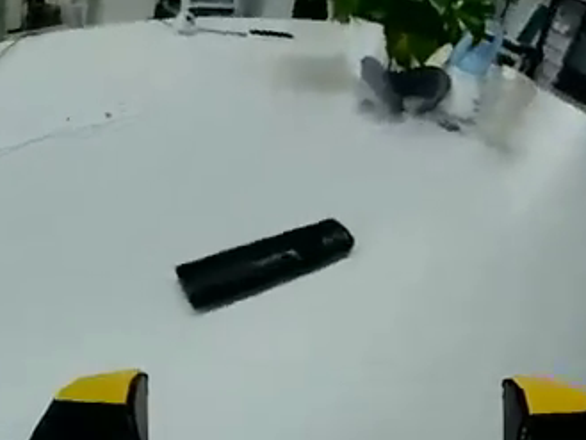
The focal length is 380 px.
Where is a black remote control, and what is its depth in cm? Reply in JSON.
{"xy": [227, 277], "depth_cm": 26.6}
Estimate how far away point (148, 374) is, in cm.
19.8
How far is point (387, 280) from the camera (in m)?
0.32
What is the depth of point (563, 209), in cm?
51.0
